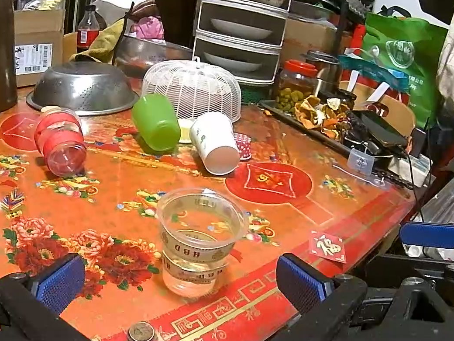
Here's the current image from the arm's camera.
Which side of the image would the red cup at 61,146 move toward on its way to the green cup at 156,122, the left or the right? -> right
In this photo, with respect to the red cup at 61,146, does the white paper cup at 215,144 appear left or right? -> right
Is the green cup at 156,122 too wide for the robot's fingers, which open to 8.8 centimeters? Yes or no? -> no
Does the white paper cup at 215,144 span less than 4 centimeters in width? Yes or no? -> no
